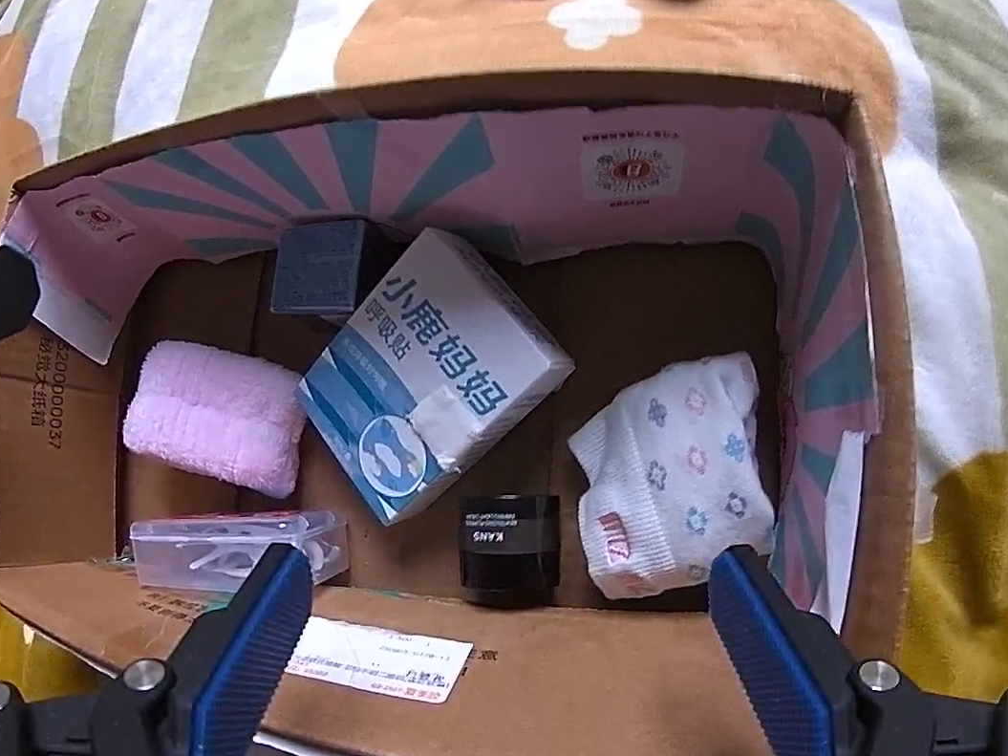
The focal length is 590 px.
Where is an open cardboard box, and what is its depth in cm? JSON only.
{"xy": [506, 723], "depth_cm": 12.5}
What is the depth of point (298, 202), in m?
0.196
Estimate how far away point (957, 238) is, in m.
0.172
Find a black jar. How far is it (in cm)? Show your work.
Position in the image: (511, 546)
Edge pixels: (459, 550), (560, 550)
Span in the image = 560 - 459 = 101 px
Physical span ~ 3.3 cm
Depth = focal length * physical span / span in the image = 590 * 3.3 / 101 = 19.3 cm
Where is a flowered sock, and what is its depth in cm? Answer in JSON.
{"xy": [674, 479], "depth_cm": 16.5}
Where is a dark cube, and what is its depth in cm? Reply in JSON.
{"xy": [320, 269], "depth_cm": 20.4}
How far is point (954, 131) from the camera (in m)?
0.182
